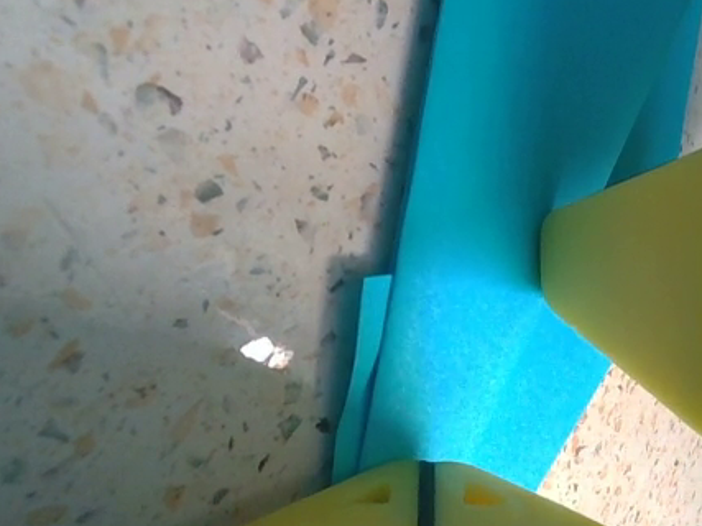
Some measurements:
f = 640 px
**Question:** From this vantage point, how far off is pixel <544, 457> (millimetres)? Format: JSON
**Answer:** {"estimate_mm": 123}

**Question:** Give the depth of the paper at pixel <551, 114> relative to the camera. Report lengths in millimetres. Format: JSON
**Answer:** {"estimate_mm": 101}

**Question:** Please report the distance between the lens and pixel <591, 27>. Report lengths in millimetres. Format: JSON
**Answer:** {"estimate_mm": 103}

**Question:** Which one is closer up, pixel <572, 311> or pixel <480, 516>? Format: JSON
**Answer:** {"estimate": "pixel <480, 516>"}

**Question:** Please report the distance between the lens and pixel <464, 96>. Report lengths in millimetres. Format: JSON
**Answer:** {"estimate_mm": 89}

**Question:** Tell me the distance between the camera and pixel <494, 398>. Report lengths in millimetres. Format: JSON
**Answer:** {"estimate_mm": 105}

**Question:** Any idea how far the paper at pixel <551, 114> is from pixel <572, 311> (millimetres)? Format: JSON
**Answer:** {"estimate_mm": 32}

